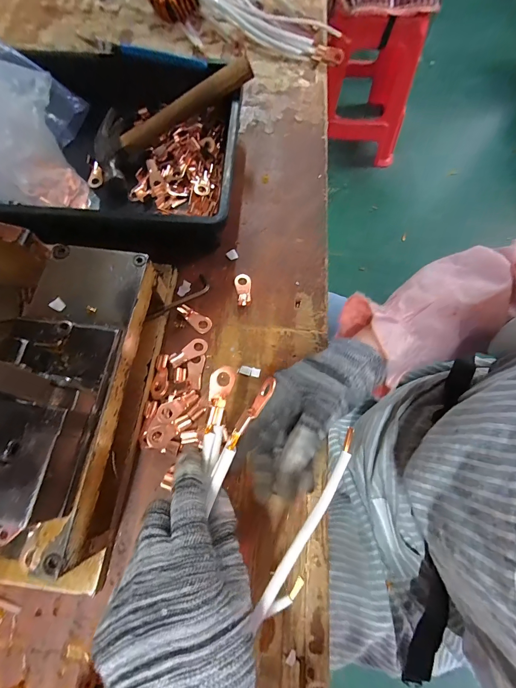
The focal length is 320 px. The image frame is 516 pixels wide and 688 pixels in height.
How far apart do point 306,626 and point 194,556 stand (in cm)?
17.1

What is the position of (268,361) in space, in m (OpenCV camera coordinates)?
(0.011, 0.019, 0.340)

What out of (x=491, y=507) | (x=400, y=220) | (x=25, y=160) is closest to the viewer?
(x=491, y=507)

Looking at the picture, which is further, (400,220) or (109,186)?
(400,220)

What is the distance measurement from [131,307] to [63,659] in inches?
11.32

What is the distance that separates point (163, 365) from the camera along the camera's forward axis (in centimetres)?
33.1

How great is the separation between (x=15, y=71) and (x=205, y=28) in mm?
331

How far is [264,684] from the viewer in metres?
0.253

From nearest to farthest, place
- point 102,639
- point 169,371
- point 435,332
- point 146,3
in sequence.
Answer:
1. point 102,639
2. point 435,332
3. point 169,371
4. point 146,3

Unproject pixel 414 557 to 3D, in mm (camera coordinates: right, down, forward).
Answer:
(162, 223, 334)

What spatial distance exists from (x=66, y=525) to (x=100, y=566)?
82 millimetres

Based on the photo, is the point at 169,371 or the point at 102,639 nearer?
the point at 102,639

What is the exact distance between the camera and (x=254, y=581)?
27.5cm

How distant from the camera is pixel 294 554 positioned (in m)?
0.211

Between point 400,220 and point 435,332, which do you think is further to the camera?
point 400,220

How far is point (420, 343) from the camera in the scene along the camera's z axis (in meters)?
0.280

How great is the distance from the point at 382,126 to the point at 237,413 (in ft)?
4.061

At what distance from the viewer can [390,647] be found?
1.110 ft

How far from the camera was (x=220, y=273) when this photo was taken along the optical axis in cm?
37.7

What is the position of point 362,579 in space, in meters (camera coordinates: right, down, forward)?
(0.116, 0.262, 0.357)

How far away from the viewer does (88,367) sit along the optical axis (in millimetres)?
237

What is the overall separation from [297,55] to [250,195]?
0.274 m

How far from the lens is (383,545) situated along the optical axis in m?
0.373
